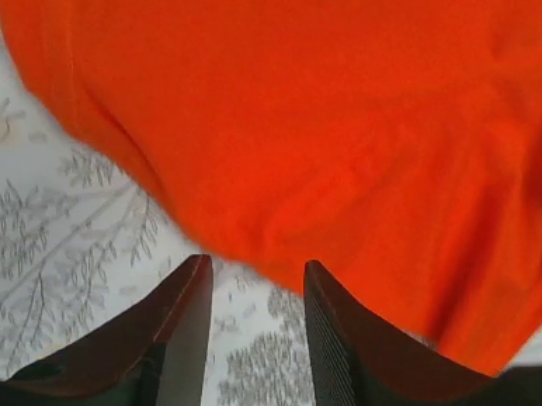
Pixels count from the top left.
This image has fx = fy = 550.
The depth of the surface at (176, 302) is 10.6 centimeters.
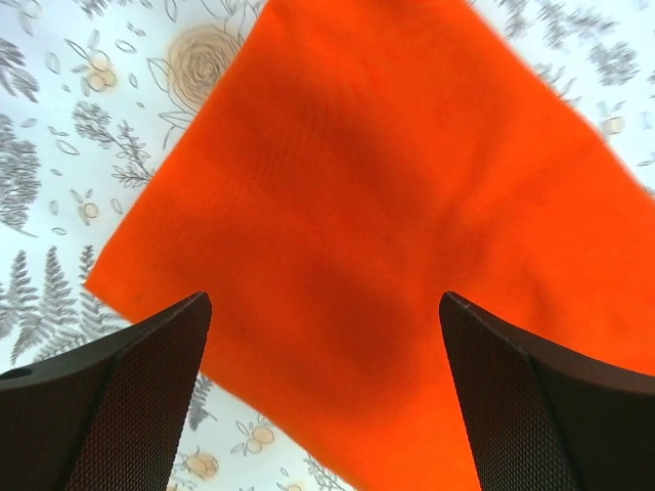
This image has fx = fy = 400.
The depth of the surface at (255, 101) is 16.8 centimeters.
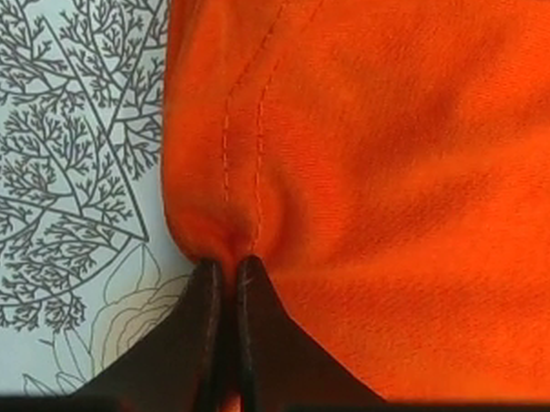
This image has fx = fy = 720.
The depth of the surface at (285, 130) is 14.1 centimeters.
